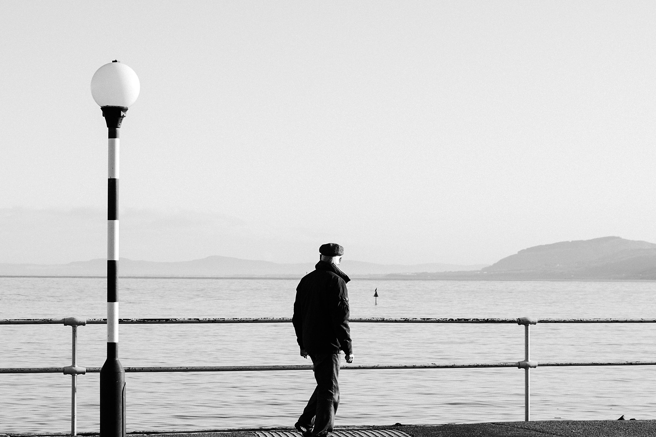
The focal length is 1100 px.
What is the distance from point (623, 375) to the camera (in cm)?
3476

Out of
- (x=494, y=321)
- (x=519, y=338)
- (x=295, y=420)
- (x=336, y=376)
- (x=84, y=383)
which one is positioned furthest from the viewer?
(x=519, y=338)

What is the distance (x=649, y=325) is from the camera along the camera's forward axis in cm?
7391

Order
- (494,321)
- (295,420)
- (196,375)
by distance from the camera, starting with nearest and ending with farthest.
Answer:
(494,321), (295,420), (196,375)

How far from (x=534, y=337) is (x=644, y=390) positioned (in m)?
25.5

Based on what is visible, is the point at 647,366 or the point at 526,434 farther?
the point at 647,366

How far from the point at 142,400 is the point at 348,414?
5339 millimetres

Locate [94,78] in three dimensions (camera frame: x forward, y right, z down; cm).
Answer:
(835, -178, -106)

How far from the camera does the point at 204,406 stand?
24775 millimetres

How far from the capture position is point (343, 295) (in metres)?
10.1

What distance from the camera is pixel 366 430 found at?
11167 mm

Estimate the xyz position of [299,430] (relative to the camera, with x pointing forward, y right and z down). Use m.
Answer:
(10.88, -0.28, 2.12)

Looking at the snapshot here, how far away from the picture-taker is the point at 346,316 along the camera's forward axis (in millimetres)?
10102

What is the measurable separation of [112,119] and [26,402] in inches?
748

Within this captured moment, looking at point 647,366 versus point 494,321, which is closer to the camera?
point 494,321

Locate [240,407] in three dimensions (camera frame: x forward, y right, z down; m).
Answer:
(24.98, -2.02, 4.34)

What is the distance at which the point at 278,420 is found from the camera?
2262cm

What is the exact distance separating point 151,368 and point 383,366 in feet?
7.59

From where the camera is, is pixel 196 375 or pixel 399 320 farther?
pixel 196 375

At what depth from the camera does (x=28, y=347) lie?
46.3 meters

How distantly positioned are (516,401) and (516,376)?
19.9 ft

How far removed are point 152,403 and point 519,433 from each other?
1556 centimetres

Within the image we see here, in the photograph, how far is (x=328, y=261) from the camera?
1014 cm
